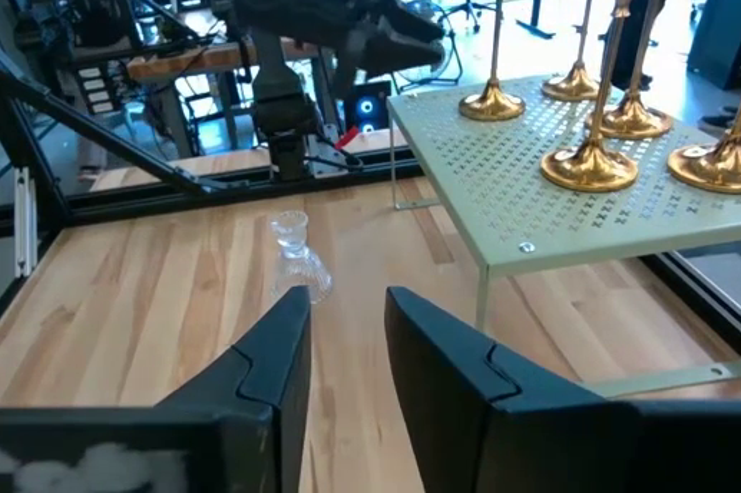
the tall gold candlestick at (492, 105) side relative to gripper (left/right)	right
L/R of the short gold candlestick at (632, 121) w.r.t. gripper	right
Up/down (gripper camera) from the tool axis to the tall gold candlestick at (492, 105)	up
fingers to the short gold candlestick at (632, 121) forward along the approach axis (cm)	30.9
